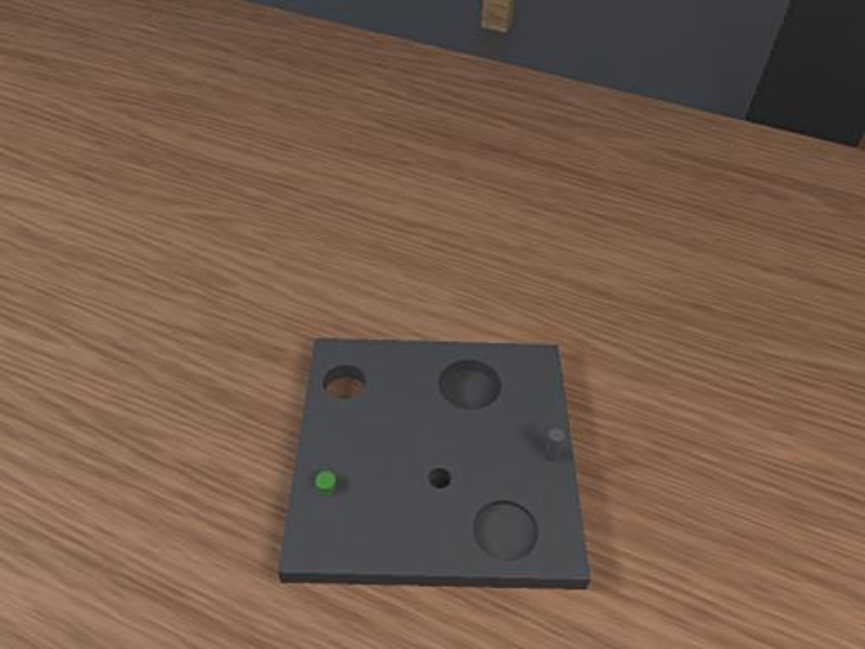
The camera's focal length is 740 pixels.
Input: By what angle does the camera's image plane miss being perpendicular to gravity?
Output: Around 43 deg
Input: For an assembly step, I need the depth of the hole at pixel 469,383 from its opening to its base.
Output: Around 1.2 cm
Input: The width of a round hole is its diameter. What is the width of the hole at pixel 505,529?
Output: Around 3.9 cm
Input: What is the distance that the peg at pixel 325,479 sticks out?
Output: Around 0.7 cm
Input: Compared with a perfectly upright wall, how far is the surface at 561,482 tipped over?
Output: Around 90 deg
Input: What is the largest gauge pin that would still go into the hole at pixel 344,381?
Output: Around 3.0 cm
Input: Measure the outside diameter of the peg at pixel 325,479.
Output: Around 1.2 cm
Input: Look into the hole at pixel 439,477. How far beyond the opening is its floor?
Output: Around 1.1 cm
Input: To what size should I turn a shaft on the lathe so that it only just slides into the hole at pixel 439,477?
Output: Around 1.5 cm
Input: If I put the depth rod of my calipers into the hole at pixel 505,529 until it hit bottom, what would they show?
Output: Around 0.5 cm
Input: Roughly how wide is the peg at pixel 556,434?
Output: Around 1.0 cm
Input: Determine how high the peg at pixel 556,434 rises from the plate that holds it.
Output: Around 2.3 cm
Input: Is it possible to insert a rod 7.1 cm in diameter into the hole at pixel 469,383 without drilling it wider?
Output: No
